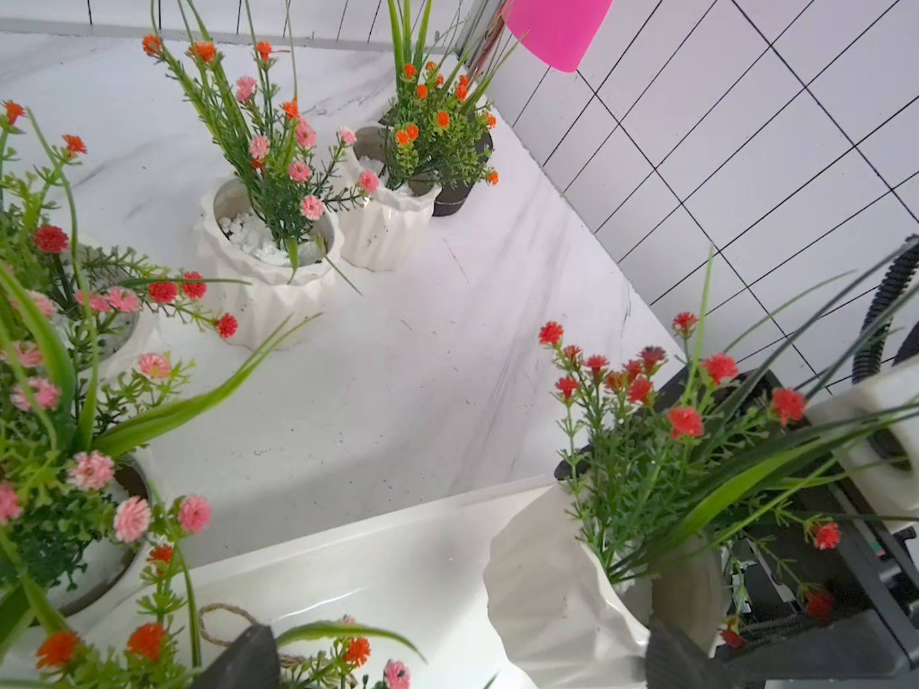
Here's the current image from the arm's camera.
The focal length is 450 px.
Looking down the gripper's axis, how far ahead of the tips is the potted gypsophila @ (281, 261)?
21.7 centimeters
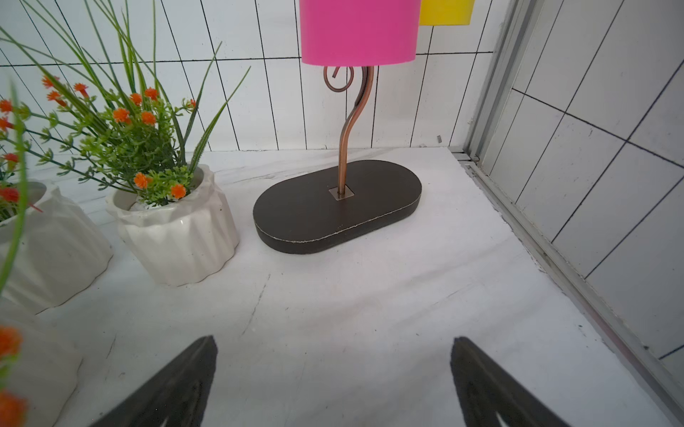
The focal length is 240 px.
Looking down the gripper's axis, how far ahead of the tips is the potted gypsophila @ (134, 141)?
8.7 centimeters
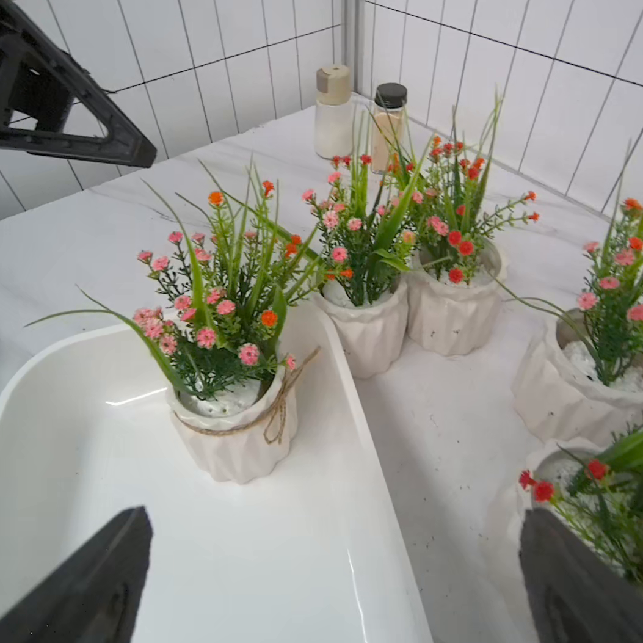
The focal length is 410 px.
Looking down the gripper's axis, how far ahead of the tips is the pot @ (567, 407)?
17.0 centimeters
